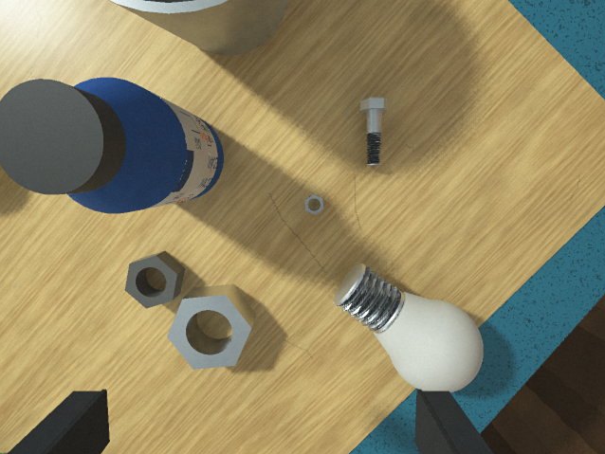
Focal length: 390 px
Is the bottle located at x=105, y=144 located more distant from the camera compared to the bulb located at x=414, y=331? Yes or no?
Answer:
no
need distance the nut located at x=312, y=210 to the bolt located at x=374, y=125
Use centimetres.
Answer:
5.4 centimeters
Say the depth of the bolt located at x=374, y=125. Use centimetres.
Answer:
19.9 centimeters
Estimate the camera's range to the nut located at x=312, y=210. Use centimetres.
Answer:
21.0 centimeters
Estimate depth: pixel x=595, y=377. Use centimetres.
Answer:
58.6 centimeters
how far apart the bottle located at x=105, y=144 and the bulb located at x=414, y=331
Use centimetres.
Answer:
14.8 centimeters
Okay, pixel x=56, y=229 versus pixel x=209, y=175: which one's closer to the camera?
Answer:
pixel x=209, y=175
